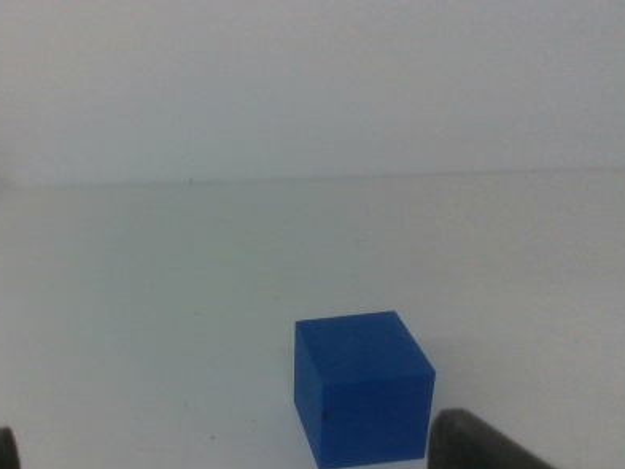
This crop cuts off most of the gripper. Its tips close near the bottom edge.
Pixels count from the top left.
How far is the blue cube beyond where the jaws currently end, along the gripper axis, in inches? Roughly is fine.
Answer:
about 7 inches
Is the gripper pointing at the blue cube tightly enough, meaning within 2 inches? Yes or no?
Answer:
no
